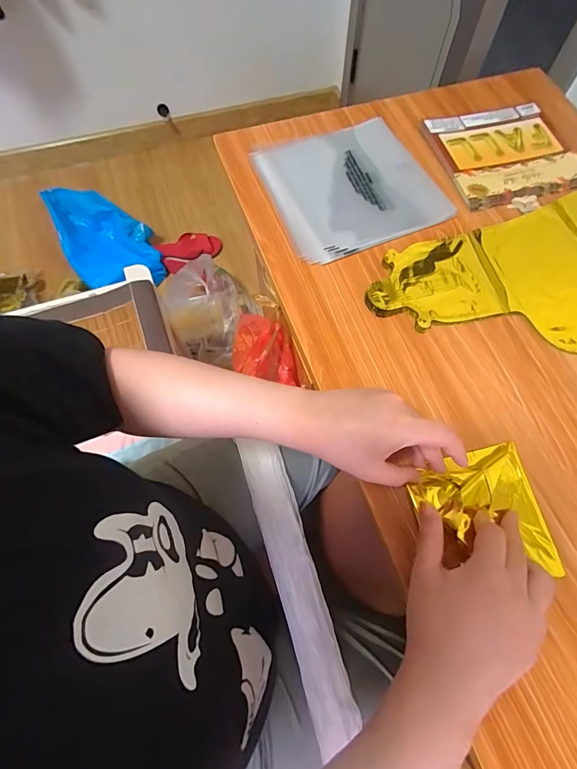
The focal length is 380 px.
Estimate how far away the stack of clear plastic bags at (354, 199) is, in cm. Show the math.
Edge pixels: (251, 155), (455, 212)
True size ≈ 27.8 cm
Size in pixels = √((455 − 251)² + (212 − 155)²) = 212 px
Distance = focal length × true size / size in pixels = 380 × 27.8 / 212 = 49.8 cm
